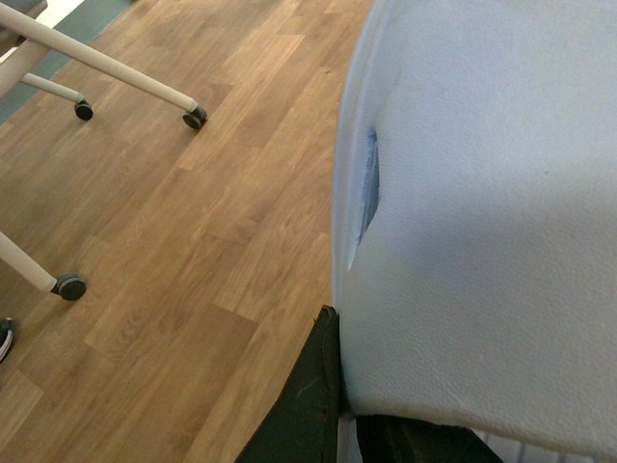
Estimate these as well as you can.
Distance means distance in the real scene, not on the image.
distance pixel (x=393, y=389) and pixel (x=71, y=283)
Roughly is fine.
~89 cm.
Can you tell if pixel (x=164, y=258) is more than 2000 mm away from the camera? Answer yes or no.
No.
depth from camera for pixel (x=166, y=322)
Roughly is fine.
~71 cm.
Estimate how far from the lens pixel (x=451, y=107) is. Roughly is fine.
~7 cm.
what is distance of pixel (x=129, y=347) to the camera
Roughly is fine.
~71 cm.
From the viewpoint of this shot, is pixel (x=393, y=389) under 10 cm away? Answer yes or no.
Yes.
